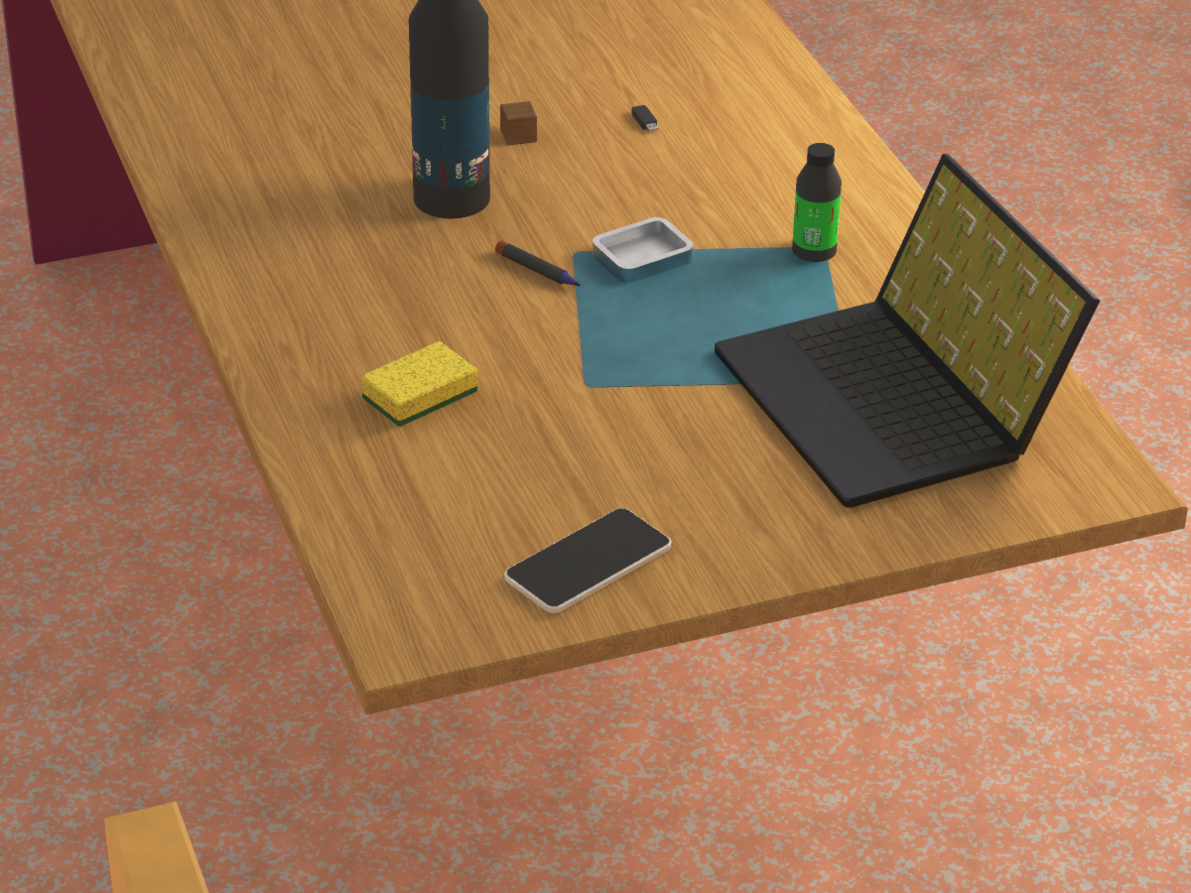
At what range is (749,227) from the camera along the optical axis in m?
3.403

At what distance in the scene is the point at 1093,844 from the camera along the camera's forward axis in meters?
3.556

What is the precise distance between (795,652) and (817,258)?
26.53 inches

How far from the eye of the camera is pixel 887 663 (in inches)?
150.03

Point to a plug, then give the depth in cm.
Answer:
(644,118), 357.1 cm

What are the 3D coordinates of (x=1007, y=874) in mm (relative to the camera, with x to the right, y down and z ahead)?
(483, 501, 3514)

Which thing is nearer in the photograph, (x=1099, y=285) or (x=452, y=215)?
(x=452, y=215)

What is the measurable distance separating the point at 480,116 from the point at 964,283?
58.8cm

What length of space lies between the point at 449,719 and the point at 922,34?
1.887 meters

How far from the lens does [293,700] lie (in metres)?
3.741

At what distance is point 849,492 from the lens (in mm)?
2994

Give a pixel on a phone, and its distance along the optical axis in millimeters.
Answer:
(587,560), 2911 millimeters

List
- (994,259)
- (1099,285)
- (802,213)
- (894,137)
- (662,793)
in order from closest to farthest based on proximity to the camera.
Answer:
(994,259) < (802,213) < (662,793) < (1099,285) < (894,137)

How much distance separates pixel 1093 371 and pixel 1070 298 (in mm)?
1348

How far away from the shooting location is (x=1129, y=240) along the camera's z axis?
4.602 meters

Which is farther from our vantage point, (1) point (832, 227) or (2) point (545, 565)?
(1) point (832, 227)

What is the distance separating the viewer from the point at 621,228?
336.2 centimetres

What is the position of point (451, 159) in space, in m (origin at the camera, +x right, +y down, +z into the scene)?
(-0.162, -0.322, 3.362)

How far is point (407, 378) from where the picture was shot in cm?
311.1
